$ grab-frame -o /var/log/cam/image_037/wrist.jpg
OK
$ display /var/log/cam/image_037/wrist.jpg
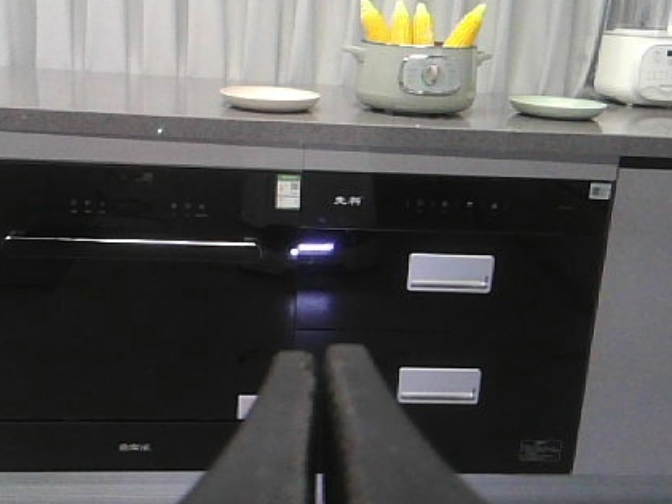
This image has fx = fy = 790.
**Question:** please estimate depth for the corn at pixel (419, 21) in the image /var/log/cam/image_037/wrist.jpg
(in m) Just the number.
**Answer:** 1.63

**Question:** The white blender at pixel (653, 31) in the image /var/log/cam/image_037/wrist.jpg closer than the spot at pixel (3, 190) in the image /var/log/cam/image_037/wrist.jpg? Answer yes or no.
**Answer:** no

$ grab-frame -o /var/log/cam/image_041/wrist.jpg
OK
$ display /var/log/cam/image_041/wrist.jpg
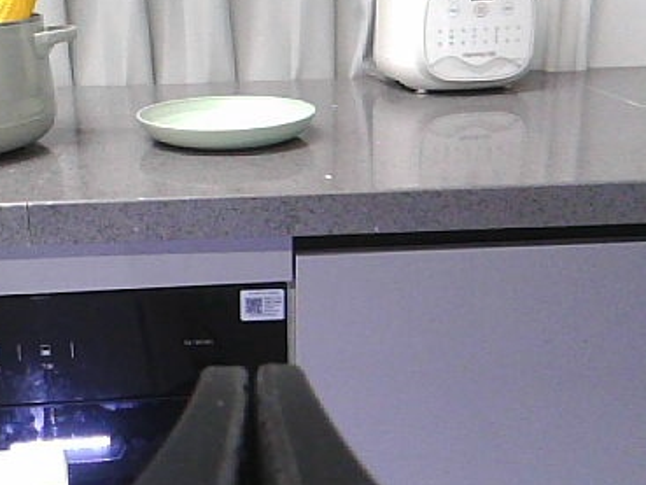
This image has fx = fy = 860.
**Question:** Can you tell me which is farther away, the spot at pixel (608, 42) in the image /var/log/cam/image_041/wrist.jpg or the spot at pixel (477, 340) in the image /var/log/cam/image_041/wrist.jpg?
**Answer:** spot at pixel (608, 42) in the image /var/log/cam/image_041/wrist.jpg

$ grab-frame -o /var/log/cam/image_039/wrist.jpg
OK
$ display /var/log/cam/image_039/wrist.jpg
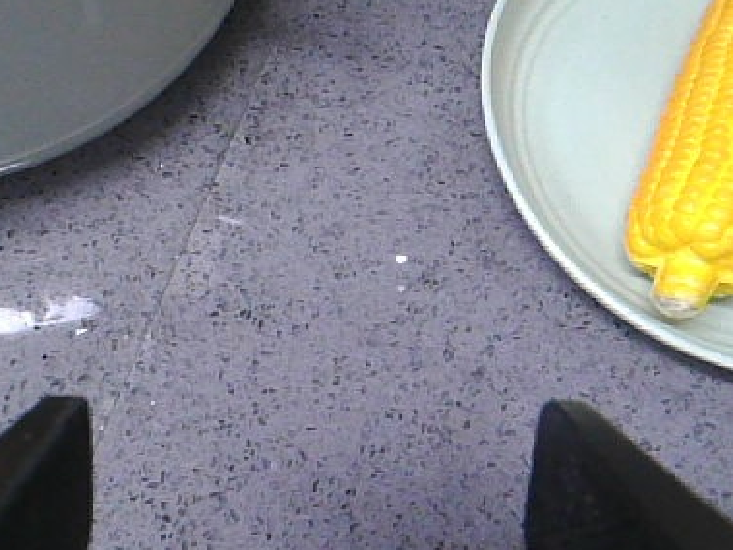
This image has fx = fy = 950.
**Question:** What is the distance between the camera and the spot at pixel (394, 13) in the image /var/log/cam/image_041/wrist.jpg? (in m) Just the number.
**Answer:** 1.18

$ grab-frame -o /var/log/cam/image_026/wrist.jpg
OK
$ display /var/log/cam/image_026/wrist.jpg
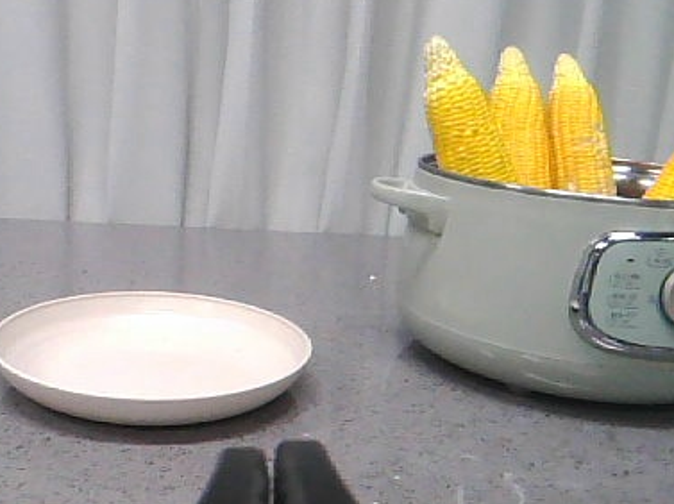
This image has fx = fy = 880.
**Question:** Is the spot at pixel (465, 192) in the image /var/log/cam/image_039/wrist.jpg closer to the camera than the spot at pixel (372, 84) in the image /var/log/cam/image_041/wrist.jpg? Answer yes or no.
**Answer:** yes

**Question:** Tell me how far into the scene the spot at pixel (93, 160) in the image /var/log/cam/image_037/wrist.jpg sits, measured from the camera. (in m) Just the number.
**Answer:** 1.36

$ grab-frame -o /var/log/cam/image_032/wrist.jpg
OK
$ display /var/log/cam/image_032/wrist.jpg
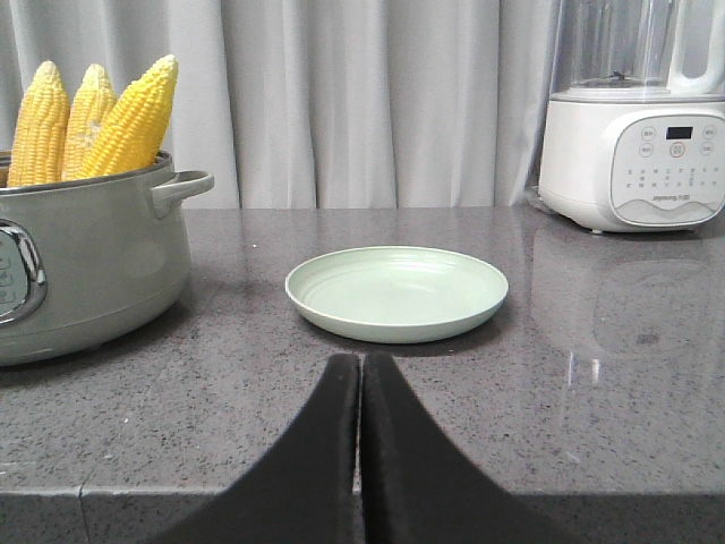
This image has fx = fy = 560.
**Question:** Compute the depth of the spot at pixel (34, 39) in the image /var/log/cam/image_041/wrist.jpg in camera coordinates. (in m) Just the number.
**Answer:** 0.84

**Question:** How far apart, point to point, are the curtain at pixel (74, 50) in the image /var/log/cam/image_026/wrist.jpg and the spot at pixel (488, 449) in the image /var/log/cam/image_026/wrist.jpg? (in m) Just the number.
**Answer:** 0.68

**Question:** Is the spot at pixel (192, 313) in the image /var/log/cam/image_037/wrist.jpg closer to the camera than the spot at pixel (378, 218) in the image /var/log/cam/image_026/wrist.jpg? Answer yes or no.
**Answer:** no

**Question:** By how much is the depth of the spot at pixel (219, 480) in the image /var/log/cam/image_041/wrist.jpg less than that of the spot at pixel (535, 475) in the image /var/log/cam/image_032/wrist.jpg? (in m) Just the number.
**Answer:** 0.21

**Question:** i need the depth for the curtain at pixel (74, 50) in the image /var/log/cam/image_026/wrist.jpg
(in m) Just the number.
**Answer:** 0.96

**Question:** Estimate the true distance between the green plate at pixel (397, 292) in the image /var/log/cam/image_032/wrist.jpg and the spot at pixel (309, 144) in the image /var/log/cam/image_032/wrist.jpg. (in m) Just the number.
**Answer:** 0.42

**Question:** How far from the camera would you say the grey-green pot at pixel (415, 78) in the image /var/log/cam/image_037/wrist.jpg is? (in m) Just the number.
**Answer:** 1.46

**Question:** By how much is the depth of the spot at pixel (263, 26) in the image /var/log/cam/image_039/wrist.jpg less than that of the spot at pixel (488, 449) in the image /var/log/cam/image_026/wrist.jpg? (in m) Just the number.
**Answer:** 0.13

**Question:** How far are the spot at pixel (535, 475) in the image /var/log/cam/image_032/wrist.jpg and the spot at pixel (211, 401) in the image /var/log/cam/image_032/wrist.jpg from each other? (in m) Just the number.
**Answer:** 0.20

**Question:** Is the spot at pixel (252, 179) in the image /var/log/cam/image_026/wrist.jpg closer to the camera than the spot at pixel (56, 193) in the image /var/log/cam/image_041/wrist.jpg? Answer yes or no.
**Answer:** no

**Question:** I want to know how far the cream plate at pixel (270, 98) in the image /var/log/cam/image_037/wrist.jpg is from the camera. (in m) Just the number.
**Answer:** 1.53

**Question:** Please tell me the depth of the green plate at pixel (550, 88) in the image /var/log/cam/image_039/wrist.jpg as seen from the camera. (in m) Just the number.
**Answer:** 0.36

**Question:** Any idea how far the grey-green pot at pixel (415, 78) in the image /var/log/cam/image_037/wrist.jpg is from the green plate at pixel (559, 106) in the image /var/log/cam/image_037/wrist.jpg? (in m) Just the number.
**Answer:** 0.40

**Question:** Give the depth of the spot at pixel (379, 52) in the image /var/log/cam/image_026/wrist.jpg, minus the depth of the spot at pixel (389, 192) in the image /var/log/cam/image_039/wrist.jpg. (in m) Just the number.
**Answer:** 0.66

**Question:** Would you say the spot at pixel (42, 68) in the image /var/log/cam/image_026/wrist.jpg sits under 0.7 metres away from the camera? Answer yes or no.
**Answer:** no

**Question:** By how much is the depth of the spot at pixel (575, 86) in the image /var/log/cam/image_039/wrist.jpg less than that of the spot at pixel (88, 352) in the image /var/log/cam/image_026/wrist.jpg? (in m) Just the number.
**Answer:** 0.20

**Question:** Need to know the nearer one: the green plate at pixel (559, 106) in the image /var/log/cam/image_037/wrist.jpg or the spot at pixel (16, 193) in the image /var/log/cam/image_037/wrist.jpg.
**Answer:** spot at pixel (16, 193) in the image /var/log/cam/image_037/wrist.jpg

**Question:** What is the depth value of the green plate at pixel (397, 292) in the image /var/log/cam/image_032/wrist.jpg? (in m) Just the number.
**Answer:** 0.52

